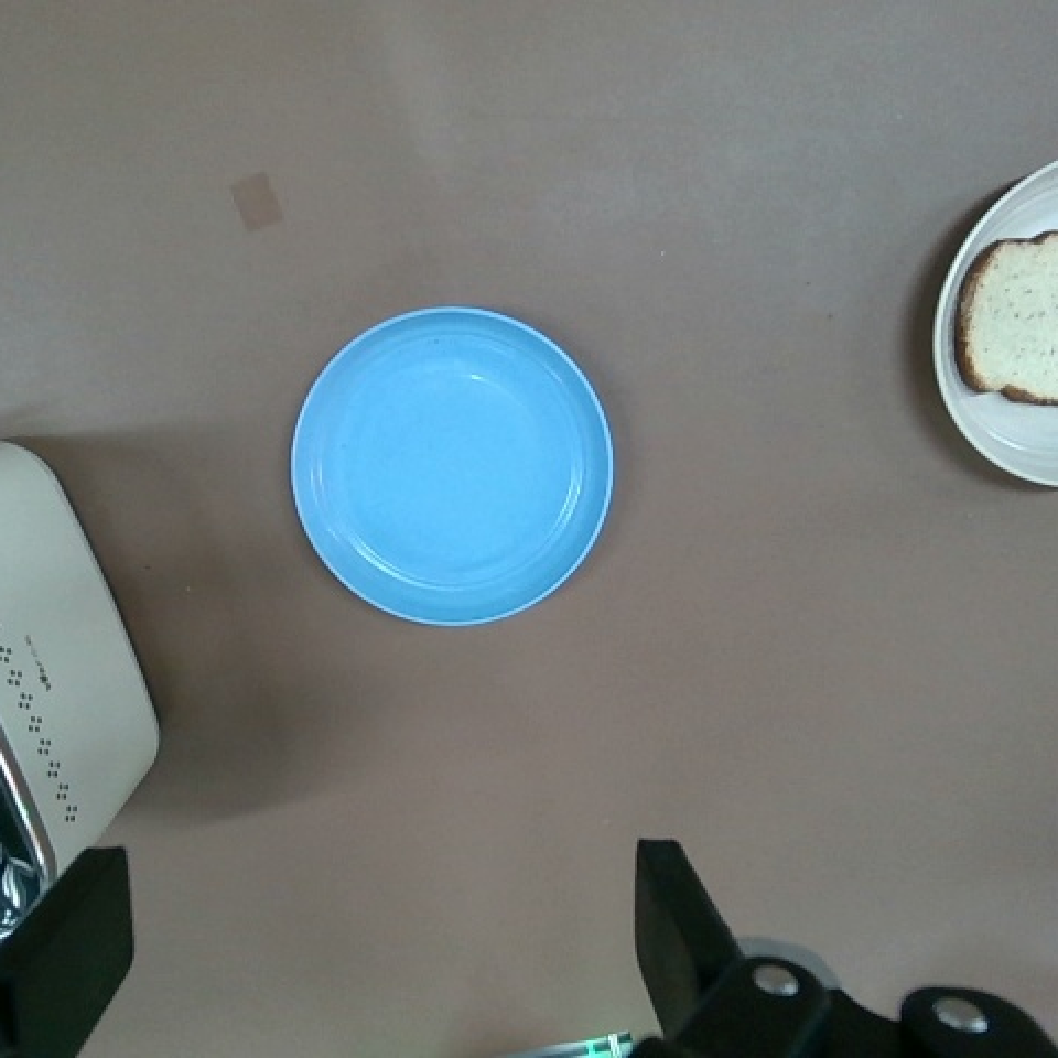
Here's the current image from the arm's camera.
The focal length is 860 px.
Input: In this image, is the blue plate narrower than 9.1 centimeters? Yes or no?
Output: no
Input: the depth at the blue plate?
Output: 54.0 centimeters
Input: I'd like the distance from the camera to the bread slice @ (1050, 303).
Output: 50.9 centimeters
